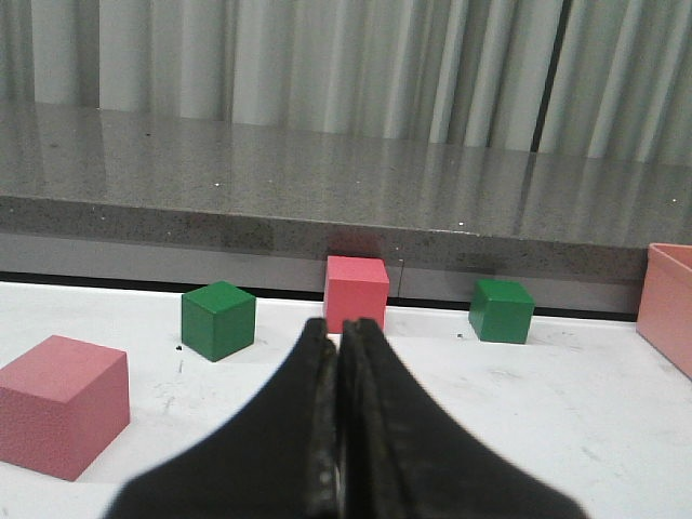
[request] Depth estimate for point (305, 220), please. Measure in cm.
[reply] About 56.4 cm
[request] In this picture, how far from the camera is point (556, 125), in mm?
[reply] About 1184 mm
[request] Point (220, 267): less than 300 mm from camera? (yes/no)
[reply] No
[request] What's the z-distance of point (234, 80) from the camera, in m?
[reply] About 1.148 m
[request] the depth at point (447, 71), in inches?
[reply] About 44.4 in
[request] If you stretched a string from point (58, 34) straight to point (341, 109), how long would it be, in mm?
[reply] About 586 mm
